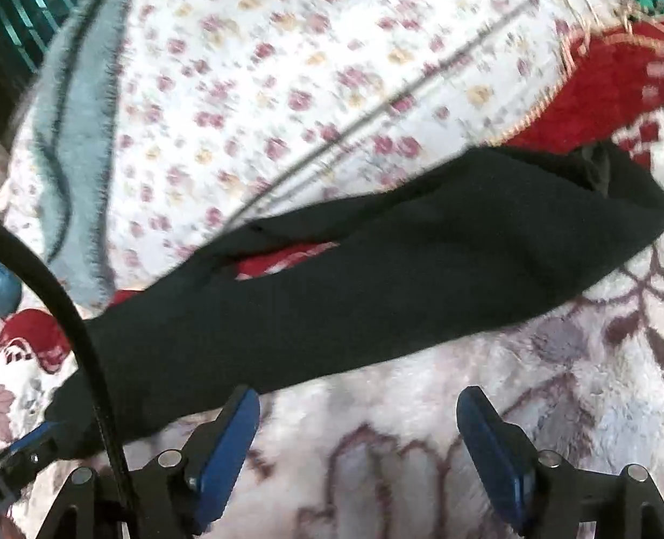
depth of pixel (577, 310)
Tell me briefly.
From the lens, pixel (577, 310) is about 139mm away.

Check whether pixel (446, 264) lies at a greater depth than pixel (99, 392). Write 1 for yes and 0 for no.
1

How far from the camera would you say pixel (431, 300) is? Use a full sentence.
The distance from the camera to pixel (431, 300) comes out to 166mm.

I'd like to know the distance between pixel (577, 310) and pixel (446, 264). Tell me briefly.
The distance from pixel (577, 310) to pixel (446, 264) is 77mm.

